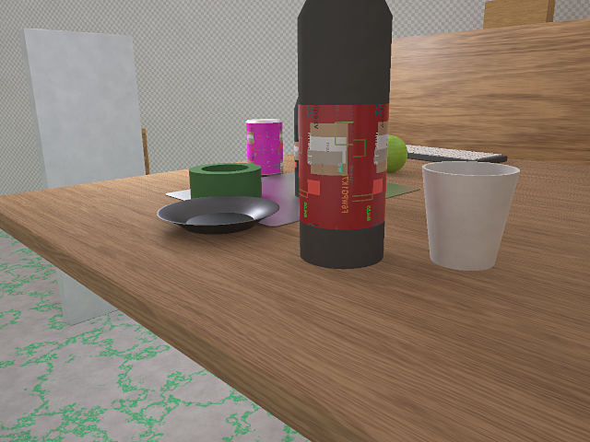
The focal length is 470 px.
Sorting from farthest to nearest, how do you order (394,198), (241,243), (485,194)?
(394,198), (241,243), (485,194)

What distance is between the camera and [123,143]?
222.9 cm

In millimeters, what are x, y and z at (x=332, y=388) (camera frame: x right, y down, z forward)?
(22, 98, 276)

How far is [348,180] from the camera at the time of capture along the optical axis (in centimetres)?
43.6

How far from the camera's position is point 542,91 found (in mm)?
1079

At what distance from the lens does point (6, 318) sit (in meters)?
2.30

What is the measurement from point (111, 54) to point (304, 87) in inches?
77.83

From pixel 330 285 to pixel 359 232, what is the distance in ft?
0.21

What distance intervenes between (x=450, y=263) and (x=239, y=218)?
284 millimetres

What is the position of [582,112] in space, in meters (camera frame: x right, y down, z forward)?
(0.626, -0.236, 1.032)

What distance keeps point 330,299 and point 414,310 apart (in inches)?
2.67

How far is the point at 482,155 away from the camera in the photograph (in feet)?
3.62

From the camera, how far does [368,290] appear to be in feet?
1.34

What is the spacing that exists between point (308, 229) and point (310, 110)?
115 mm

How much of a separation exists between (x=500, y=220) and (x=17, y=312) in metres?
2.52

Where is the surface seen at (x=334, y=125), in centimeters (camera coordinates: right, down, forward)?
(3.5, -8.6, 42.5)

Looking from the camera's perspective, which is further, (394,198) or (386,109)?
(394,198)

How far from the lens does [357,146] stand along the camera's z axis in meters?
0.43

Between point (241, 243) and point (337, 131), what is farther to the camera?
point (241, 243)

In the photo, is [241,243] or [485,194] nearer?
[485,194]

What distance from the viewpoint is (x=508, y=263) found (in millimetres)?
467

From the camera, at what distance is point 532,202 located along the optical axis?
28.22 inches

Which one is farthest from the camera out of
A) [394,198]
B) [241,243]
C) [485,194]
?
[394,198]
